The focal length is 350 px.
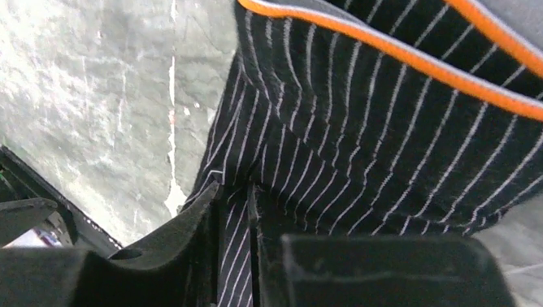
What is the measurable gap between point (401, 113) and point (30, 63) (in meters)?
0.239

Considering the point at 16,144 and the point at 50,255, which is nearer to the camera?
the point at 50,255

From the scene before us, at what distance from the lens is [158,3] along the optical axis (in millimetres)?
132

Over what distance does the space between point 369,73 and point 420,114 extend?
0.051 ft

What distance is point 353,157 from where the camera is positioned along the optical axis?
10.7 centimetres

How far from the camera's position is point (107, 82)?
0.595ft

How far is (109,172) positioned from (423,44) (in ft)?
0.730

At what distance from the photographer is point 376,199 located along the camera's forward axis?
11.1 centimetres

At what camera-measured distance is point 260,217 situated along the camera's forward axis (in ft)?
0.334

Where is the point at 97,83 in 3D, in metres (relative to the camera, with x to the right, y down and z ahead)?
(-0.096, -0.039, 0.188)

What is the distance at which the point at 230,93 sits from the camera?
127 millimetres

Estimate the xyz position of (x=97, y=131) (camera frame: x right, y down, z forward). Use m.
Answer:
(-0.112, -0.014, 0.218)

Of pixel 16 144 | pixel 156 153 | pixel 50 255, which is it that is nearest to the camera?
pixel 50 255

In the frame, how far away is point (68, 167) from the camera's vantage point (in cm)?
28.4

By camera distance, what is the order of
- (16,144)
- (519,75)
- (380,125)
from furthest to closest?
(16,144)
(380,125)
(519,75)

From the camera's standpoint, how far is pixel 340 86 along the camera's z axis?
0.306ft

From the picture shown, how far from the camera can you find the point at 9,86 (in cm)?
26.4

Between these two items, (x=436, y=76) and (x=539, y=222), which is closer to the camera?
(x=436, y=76)

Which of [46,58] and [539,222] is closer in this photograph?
[539,222]

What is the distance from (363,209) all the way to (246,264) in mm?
78

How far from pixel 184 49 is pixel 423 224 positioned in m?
0.105

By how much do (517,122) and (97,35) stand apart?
170 millimetres

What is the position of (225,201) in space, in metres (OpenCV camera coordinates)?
(-0.019, 0.019, 0.141)
